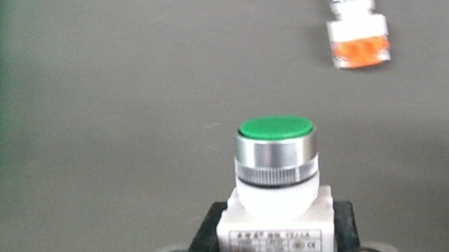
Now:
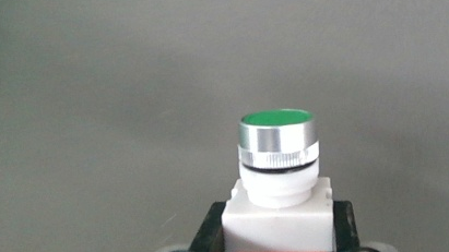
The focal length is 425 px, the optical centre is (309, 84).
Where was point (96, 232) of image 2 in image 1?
[150, 154]
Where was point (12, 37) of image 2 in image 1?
out of view
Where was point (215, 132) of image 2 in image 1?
[236, 32]
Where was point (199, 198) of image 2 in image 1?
[234, 97]
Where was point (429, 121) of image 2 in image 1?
out of view
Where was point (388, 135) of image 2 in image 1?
out of view
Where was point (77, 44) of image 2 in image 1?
out of view
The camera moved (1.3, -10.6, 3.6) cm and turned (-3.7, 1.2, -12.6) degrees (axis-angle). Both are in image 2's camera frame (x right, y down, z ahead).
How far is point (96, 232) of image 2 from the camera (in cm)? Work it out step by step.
Match in image 1: (150, 154)
Lens distortion: small
Corrected for the turn = (150, 154) rotated by (3.7, -1.2, 12.6) degrees = (132, 89)
Parallax in y = 89 − 232 = -143 px
Pixels from centre = 89 − 84 = 5 px
Depth = (focal length × move down − pixels from centre × move ahead) / parallax = (425 × (-10.6) − 5 × 3.6) / (-143) = (-4505 − 18) / (-143) = -4523 / (-143) = 31.6 cm
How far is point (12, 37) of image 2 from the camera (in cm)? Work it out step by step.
Match in image 1: out of view, so can't triangulate
Depth by eye ≈ 28.0 cm
